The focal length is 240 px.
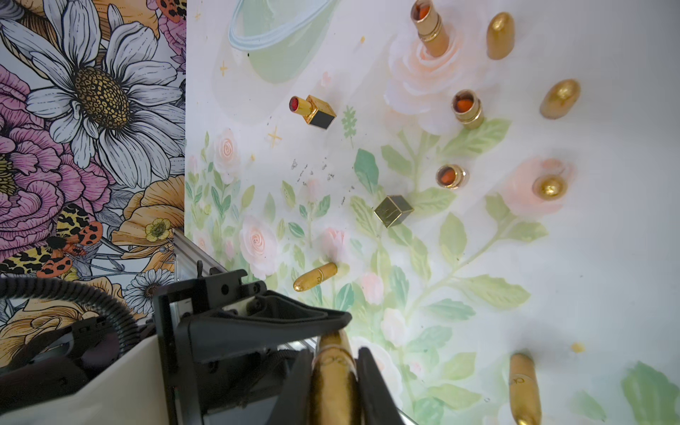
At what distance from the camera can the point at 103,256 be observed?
0.551 meters

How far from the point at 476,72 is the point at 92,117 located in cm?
66.5

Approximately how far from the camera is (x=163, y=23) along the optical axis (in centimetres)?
51.1

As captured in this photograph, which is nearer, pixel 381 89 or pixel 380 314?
pixel 381 89

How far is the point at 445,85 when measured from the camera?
0.758 feet

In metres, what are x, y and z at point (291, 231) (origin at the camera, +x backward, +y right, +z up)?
(-0.379, -0.067, -0.014)

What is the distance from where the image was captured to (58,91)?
0.431m

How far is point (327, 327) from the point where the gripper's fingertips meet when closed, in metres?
0.026

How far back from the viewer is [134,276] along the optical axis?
0.613m

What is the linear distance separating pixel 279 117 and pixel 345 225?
0.624 ft

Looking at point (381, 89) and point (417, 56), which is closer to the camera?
point (417, 56)

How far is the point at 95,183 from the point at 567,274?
77.3 cm

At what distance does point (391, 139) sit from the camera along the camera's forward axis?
0.882 ft

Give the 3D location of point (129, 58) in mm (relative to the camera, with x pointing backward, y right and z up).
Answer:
(-489, -419, 314)

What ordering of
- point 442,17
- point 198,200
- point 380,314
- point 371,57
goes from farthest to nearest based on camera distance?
point 198,200
point 380,314
point 371,57
point 442,17

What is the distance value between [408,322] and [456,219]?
126mm

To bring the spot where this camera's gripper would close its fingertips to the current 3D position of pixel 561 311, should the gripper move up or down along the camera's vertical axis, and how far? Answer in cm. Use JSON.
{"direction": "down", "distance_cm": 1.9}

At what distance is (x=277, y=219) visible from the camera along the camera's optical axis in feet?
1.300

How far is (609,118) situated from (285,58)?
0.356 meters

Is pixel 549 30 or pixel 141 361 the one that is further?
pixel 549 30

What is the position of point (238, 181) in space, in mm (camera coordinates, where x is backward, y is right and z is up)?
(-450, -181, 71)

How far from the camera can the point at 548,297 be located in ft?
0.670

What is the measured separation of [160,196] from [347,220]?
21.41 inches

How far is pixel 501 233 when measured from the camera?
0.718ft

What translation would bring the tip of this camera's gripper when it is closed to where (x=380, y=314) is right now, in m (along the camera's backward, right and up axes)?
(-0.207, 0.059, -0.059)

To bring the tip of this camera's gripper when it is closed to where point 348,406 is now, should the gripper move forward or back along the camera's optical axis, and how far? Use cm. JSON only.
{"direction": "back", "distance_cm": 2.4}

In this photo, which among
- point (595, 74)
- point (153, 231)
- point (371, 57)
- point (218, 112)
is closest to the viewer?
point (595, 74)
